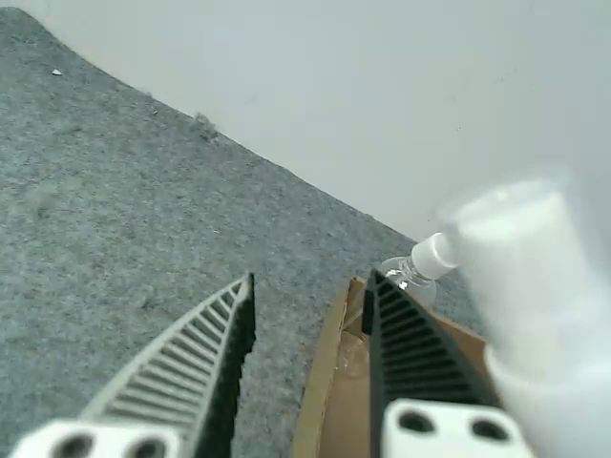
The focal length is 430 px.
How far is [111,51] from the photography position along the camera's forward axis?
48.3 centimetres

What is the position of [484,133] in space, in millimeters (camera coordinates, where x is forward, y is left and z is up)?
(414, -172, 96)

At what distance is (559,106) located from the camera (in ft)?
1.234

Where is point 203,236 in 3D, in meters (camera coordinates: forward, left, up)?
(0.328, 0.077, -0.003)

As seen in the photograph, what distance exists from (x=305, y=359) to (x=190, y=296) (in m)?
0.088

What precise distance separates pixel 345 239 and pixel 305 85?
17.5 cm

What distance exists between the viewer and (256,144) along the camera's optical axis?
50.2cm

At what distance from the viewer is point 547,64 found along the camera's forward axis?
0.363 meters

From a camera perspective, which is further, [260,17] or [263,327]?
[260,17]

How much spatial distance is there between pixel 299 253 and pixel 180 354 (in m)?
0.260

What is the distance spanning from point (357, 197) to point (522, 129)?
17.9 centimetres

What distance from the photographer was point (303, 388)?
27.0 centimetres

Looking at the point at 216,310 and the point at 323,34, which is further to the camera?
the point at 323,34

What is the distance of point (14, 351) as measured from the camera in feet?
0.738

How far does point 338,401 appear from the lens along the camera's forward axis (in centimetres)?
28.6

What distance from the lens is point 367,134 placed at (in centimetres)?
45.8

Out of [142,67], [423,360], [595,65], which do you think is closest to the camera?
[423,360]

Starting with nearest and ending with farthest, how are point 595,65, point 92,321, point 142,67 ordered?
point 92,321 → point 595,65 → point 142,67

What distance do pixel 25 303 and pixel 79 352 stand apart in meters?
0.044

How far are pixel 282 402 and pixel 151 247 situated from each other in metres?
0.139

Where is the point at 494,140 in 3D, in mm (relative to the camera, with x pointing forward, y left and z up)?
(415, -181, 88)

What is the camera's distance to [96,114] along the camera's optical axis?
0.388m

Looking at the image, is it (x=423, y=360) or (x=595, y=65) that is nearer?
(x=423, y=360)
